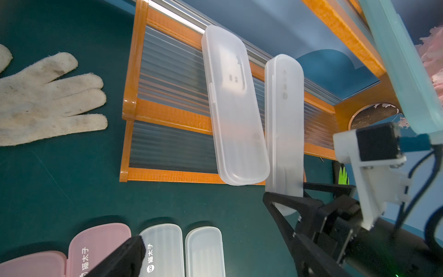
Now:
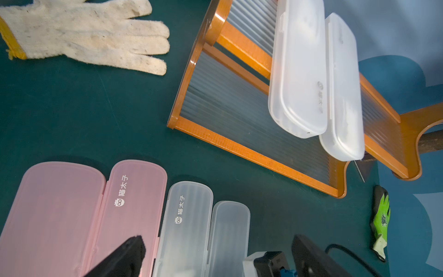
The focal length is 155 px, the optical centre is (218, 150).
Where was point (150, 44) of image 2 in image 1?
[84, 101]
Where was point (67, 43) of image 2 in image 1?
out of view
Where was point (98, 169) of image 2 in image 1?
[55, 249]
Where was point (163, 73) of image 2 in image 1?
[105, 127]
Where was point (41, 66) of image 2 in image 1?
out of view
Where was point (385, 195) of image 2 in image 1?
[342, 168]
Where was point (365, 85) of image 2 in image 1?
hidden
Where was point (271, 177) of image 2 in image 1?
[237, 190]
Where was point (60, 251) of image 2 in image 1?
out of view
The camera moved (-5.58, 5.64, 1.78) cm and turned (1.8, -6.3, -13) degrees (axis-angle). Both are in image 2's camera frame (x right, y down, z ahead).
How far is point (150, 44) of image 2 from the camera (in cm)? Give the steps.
Same point in image 1: (84, 101)
Lens distortion: small, but non-square pixels can throw off triangulation
Depth by eye ≈ 26.6 cm
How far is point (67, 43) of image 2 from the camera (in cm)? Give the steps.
Same point in image 1: out of view, so can't triangulate
Depth by eye ≈ 21.0 cm
